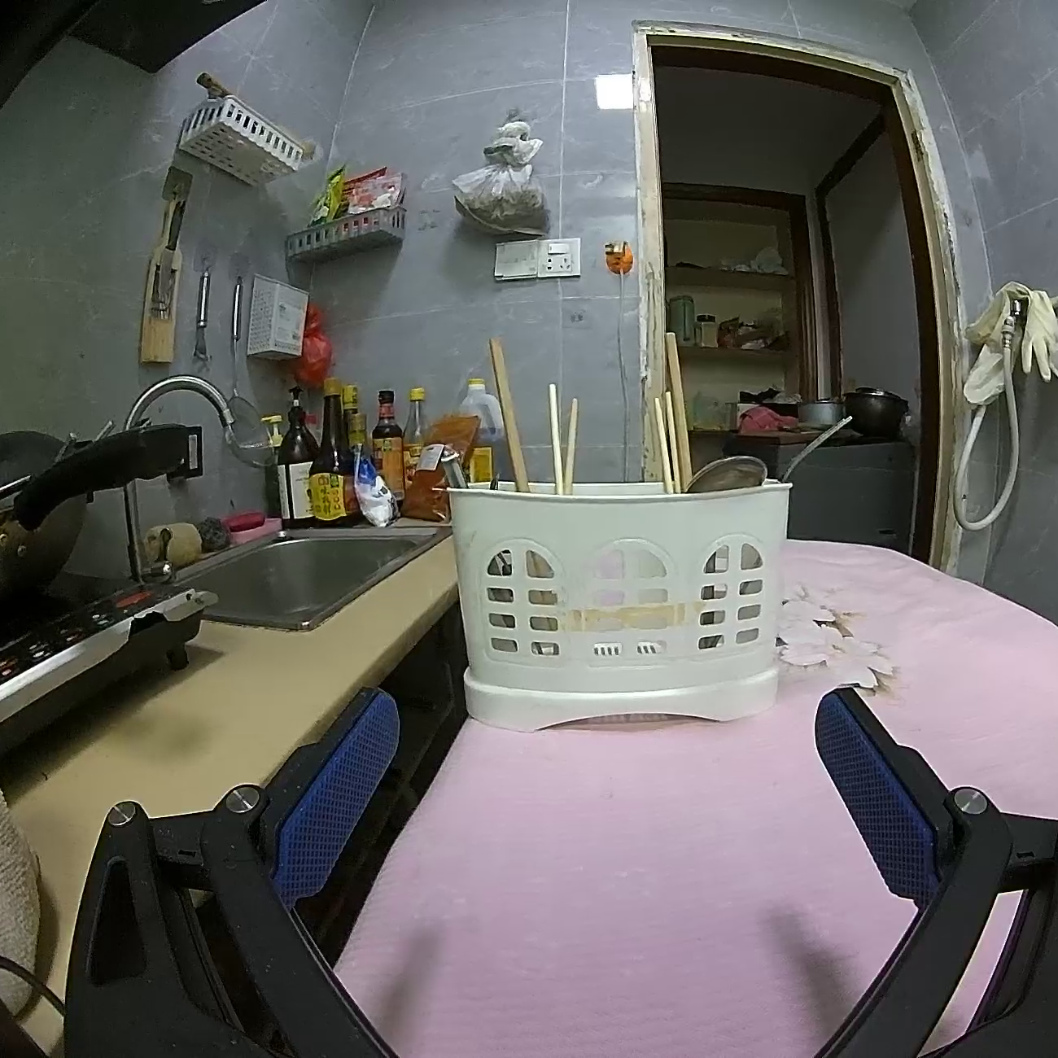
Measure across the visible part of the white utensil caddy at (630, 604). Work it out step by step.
Real span ≈ 17.3 cm
Opposite edges: (460, 601), (779, 608)
Apparent span = √((779 - 460)² + (608 - 601)²) = 319 px
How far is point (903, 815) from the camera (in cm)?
6.3
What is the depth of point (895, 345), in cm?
135.6
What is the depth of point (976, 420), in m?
0.796
